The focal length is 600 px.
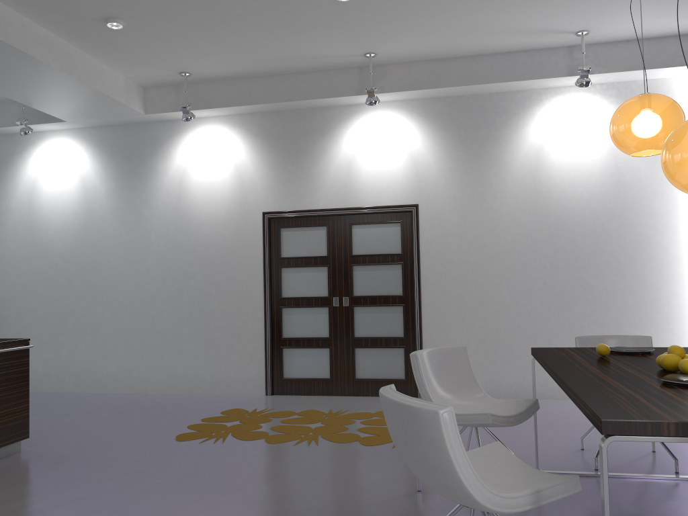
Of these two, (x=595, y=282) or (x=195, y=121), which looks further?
(x=195, y=121)

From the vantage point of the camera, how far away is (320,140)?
262 inches

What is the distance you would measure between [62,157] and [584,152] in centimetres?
604

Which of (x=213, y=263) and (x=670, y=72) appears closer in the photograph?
(x=670, y=72)

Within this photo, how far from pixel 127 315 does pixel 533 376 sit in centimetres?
501

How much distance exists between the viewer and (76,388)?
714 centimetres

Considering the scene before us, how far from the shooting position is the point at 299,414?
18.3ft

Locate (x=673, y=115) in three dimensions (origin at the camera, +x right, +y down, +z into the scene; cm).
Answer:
(163, -70, 295)

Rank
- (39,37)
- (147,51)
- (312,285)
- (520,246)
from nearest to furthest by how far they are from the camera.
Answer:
(39,37) < (147,51) < (520,246) < (312,285)

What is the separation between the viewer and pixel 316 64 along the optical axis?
6.18 metres

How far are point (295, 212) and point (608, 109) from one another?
11.2ft

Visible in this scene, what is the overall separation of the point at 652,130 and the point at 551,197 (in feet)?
10.5

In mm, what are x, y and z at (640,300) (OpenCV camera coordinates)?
(2941, 423, 5908)

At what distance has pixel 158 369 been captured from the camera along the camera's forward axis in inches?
273

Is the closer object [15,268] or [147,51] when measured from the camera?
[147,51]

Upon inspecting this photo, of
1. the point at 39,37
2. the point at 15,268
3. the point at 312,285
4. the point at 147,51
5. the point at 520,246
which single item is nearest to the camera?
the point at 39,37

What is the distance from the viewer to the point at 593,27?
5425mm

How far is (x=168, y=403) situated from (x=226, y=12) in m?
3.94

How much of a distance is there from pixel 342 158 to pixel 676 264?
3.57 m

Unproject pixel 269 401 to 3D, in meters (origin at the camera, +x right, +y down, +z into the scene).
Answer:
(-0.79, 1.52, 6.31)

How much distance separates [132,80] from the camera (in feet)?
21.3

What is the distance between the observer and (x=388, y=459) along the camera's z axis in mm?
4096

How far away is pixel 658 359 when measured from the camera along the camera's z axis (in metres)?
2.74
